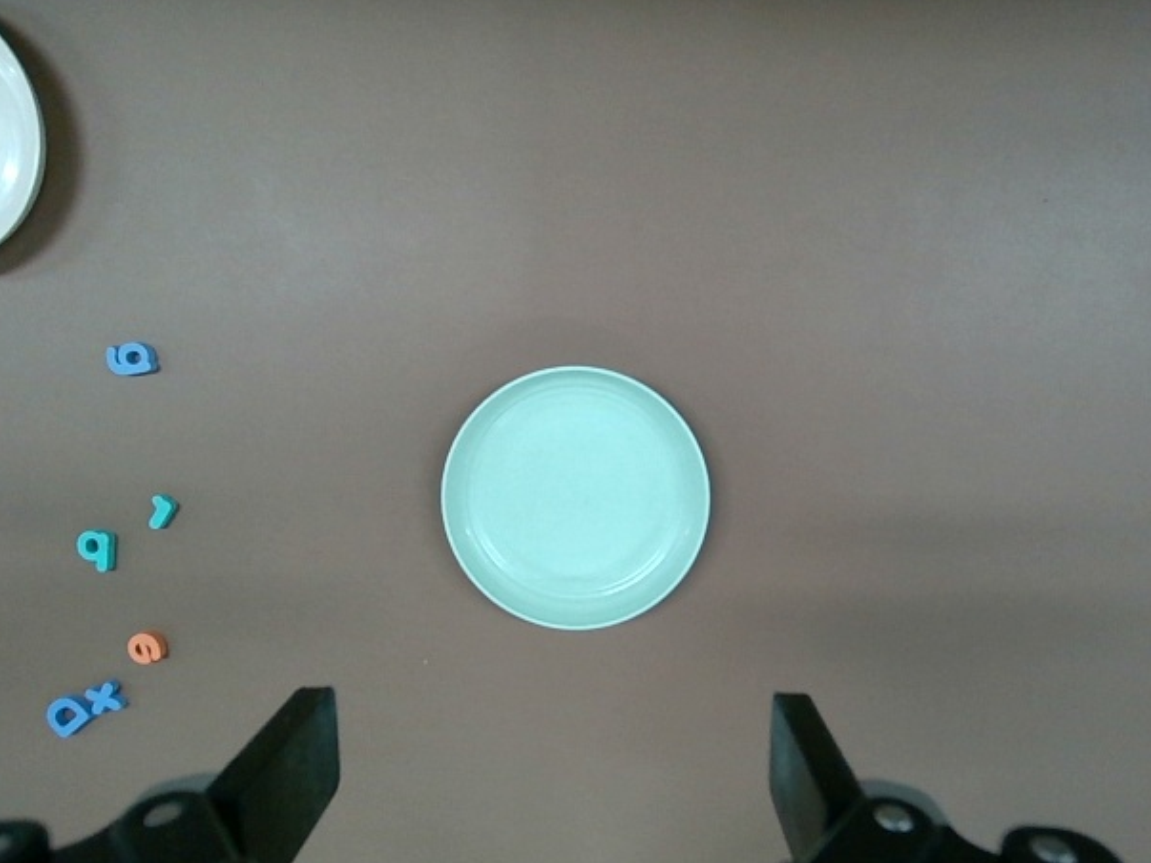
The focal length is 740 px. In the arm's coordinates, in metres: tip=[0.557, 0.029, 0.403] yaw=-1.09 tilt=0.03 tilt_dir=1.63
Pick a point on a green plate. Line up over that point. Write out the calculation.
Green plate: pixel (577, 489)
Where the gripper would land: (607, 464)
Gap right in the image ≈ -0.024 m
Gap up in the image ≈ -0.019 m
Image right, in the arm's axes = (cos(yaw), sin(yaw)) = (cos(-1.09), sin(-1.09)) = (0.462, -0.887)
Image up, in the arm's axes = (-sin(yaw), cos(yaw)) = (0.887, 0.462)
Move = gap right × image right + gap up × image up = -0.024 × (0.462, -0.887) + (-0.019) × (0.887, 0.462) = (-0.028, 0.013) m
New position = tip + move = (0.557, 0.029) + (-0.028, 0.013) = (0.529, 0.042) m
Distance to move = √((-0.028)² + 0.013²) = 0.031 m
Lined up to begin with (within 0.02 m)? 0.031 ≥ 0.02, so no
